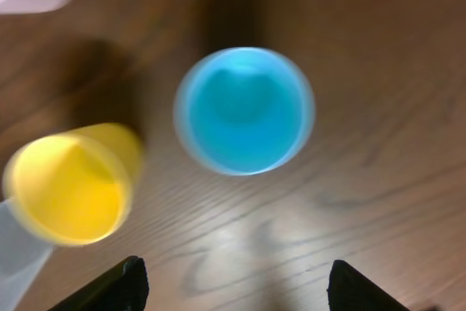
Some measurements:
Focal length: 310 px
Suppose two grippers wait at opposite side edges of the image. Which one, right or left, has the longer reach to the yellow cup?
Answer: right
Pushing the yellow cup from its left side in the image, would it travel toward the edge or the middle of the photo?
Answer: the middle
